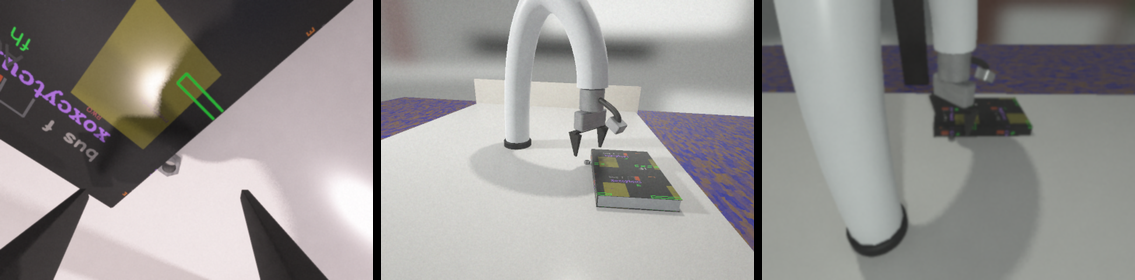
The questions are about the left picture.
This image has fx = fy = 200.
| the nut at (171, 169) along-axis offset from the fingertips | 34 millimetres |
